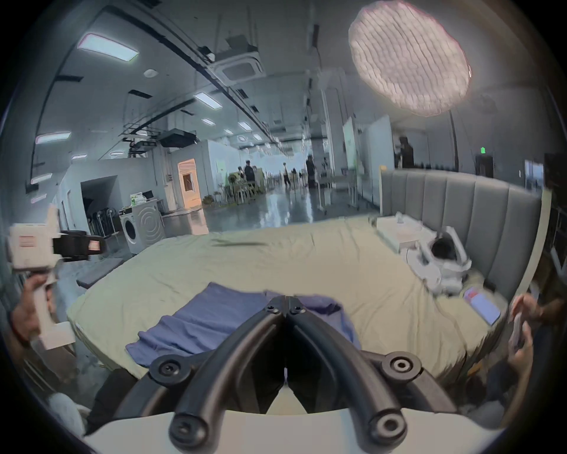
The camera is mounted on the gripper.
Q: Checking: how far is the spot at pixel (294, 119) from my camera right now? (in meters)
A: 6.72
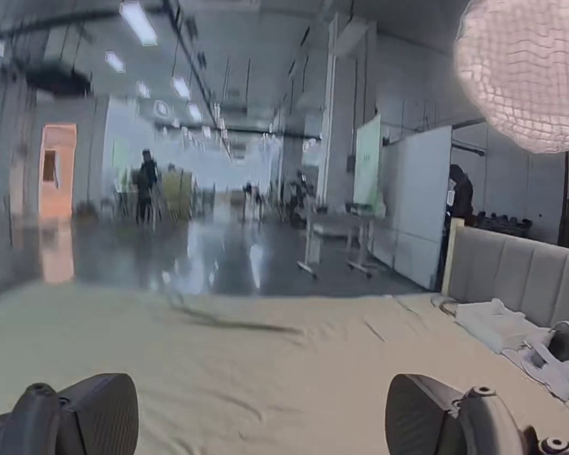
Q: Checking: how far is the spot at pixel (445, 196) from my camera right now? (in meters)
A: 2.88
